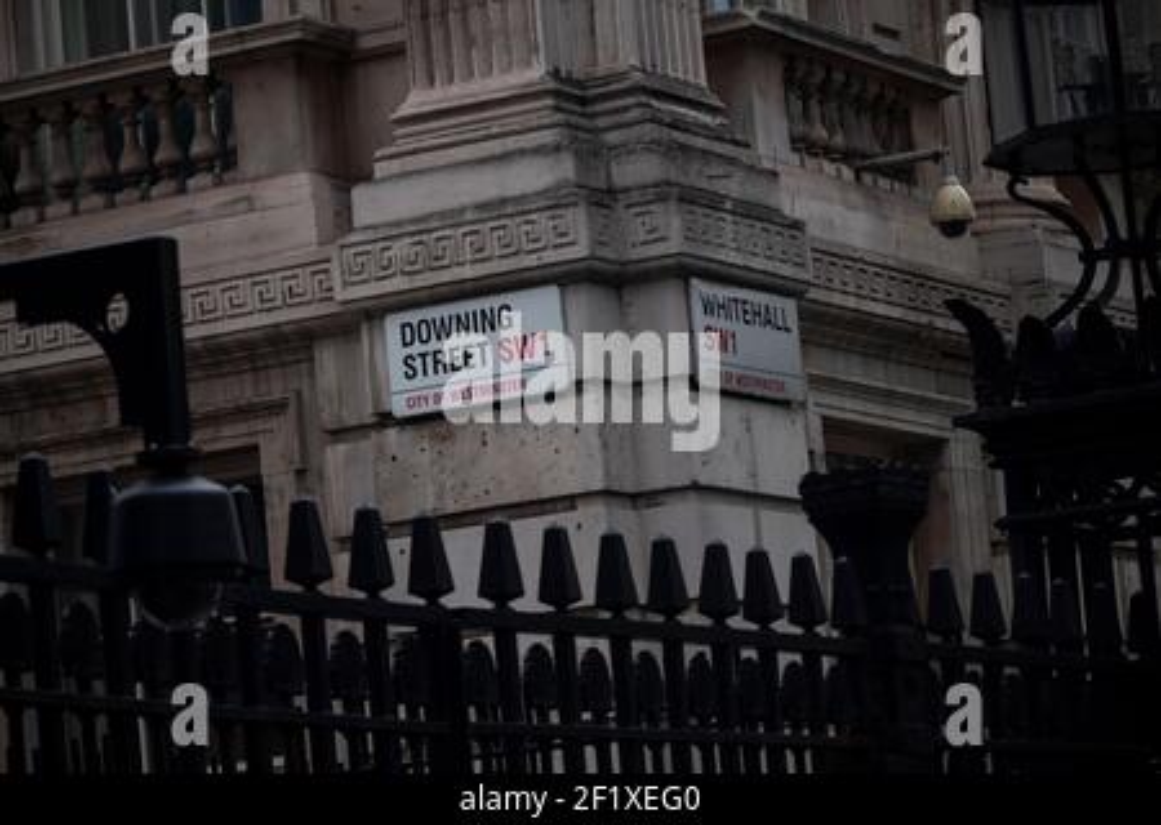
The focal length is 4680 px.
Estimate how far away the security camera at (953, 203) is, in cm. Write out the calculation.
Opposite edges: (953, 175), (953, 238)
Actual size ≈ 26.8 cm
Size in pixels = 238 − 175 = 63 px
Depth = focal length × actual size ÷ size in pixels = 4680 × 26.8 ÷ 63 = 1990.9 cm
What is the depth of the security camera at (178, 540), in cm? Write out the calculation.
Opposite edges: (176, 477), (176, 624)
Actual size ≈ 26.5 cm
Size in pixels = 624 − 477 = 147 px
Depth = focal length × actual size ÷ size in pixels = 4680 × 26.5 ÷ 147 = 843.7 cm
